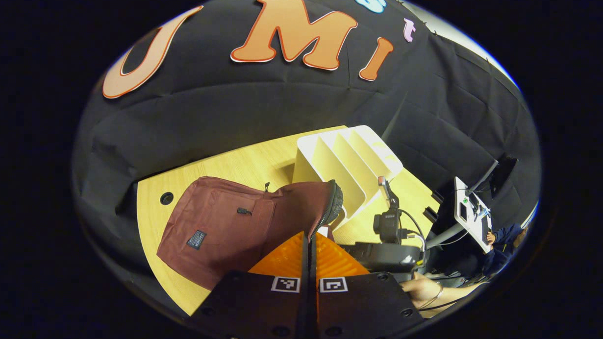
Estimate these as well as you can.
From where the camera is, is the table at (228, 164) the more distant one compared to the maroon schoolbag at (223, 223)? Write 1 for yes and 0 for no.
1
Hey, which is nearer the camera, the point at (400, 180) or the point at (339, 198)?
the point at (339, 198)
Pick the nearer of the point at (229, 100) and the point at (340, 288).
the point at (340, 288)
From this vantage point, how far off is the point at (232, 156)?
roughly 55.2 cm
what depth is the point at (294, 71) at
roughly 38.8 cm
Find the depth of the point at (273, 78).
roughly 37.8 cm
